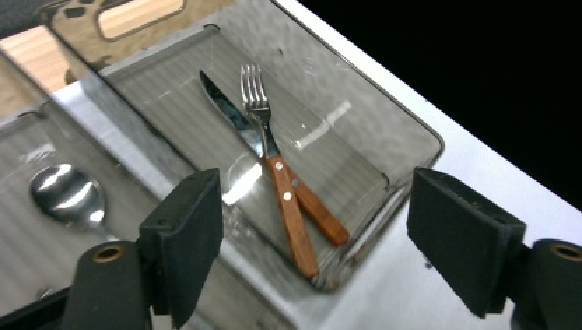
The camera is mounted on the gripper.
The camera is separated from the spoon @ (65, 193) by 20.9 cm.
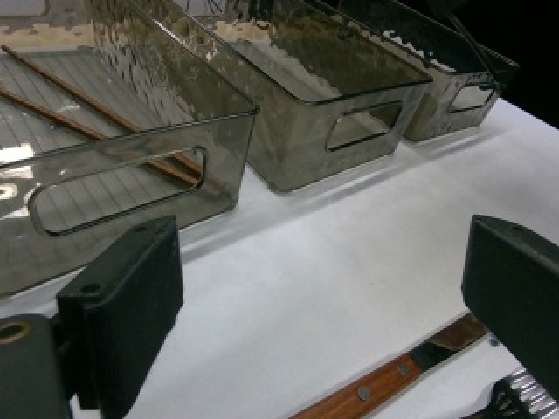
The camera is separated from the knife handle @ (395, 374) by 18.6 cm.
